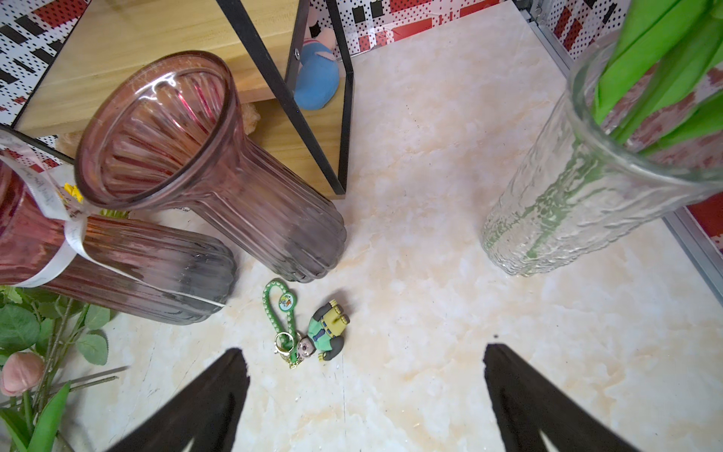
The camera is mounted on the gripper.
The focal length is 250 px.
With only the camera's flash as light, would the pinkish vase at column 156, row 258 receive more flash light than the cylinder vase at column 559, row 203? no
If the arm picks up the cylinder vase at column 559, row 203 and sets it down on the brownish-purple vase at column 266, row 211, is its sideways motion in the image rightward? no
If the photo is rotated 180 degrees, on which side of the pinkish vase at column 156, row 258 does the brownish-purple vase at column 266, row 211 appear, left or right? left
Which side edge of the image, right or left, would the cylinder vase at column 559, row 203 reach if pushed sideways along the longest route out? left
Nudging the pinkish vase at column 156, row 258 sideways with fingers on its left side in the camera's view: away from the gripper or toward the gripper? toward the gripper
